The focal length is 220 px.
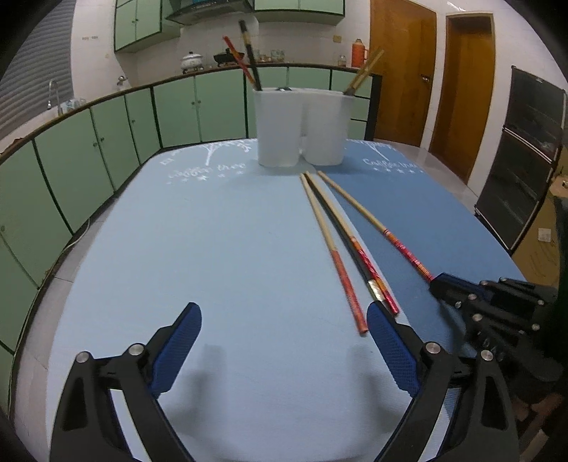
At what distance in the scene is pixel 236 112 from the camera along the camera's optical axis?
1.690m

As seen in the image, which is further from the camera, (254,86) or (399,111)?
(399,111)

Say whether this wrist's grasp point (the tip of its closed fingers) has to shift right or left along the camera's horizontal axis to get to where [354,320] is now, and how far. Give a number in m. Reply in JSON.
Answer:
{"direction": "right", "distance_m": 0.052}

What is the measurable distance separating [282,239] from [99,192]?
1.579 metres

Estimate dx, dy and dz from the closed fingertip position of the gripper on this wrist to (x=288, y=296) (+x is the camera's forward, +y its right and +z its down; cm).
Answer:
(3.4, 0.4, 0.8)

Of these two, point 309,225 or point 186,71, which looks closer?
point 309,225

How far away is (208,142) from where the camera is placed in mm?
1892

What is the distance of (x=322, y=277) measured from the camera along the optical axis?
0.586ft

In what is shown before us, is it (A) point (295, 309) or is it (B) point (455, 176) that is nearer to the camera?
(A) point (295, 309)

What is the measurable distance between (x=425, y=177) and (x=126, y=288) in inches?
19.24

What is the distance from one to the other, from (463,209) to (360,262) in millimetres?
260

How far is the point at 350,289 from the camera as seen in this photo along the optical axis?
16.4 centimetres

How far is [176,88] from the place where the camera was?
4.807 feet

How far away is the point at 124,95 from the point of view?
3.575 ft

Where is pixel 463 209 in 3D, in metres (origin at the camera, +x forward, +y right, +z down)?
(0.271, 0.303, -0.053)

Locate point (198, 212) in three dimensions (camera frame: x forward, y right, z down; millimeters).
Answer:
(243, -101, -35)

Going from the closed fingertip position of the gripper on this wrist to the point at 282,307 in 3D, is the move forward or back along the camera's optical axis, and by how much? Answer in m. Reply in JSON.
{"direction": "forward", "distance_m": 0.026}

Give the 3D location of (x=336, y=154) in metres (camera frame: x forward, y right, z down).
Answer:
(0.330, 0.086, -0.143)

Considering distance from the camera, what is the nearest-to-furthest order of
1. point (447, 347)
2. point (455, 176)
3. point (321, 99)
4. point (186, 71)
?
1. point (447, 347)
2. point (321, 99)
3. point (186, 71)
4. point (455, 176)

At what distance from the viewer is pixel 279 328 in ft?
0.473

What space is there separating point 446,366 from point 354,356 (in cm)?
8.4

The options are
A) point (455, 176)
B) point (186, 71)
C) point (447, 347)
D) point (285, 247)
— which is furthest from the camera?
point (455, 176)

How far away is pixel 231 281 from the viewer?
0.569 feet

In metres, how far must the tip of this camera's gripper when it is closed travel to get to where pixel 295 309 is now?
0.031

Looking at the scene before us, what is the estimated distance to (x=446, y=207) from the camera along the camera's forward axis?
0.890 feet

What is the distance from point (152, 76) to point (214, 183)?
276.0cm

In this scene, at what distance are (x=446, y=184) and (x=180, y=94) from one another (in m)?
2.572
